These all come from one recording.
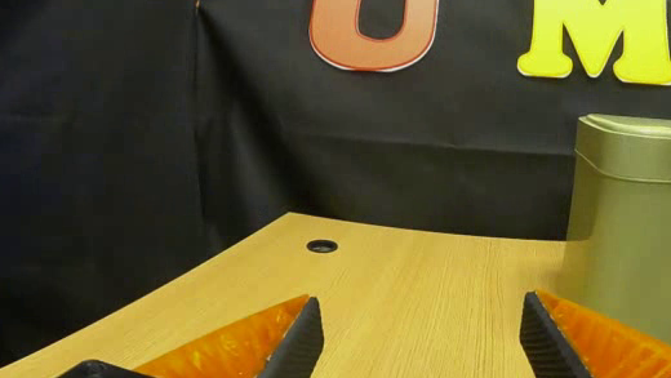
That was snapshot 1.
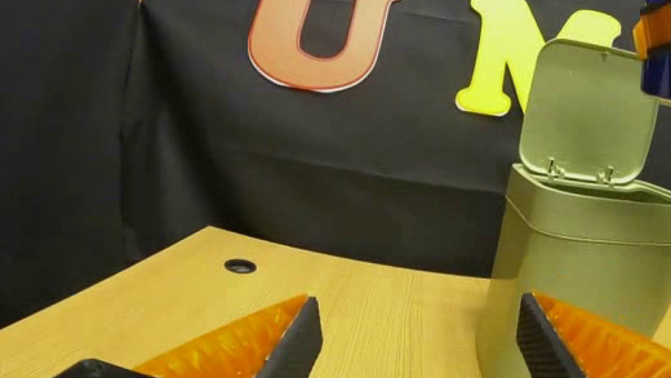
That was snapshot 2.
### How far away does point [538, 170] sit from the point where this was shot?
46.9 cm

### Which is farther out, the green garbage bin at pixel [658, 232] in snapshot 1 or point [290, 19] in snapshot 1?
point [290, 19] in snapshot 1

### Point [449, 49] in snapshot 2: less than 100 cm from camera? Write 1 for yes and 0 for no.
1

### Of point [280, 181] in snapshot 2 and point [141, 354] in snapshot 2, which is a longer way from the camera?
point [280, 181] in snapshot 2

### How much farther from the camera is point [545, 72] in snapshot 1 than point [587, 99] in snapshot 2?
26.9 cm

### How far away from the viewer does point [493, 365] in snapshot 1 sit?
37.2 cm

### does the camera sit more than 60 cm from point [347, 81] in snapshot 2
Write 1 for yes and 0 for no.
1

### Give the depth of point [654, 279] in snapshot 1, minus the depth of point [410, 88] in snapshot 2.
-46.4 cm

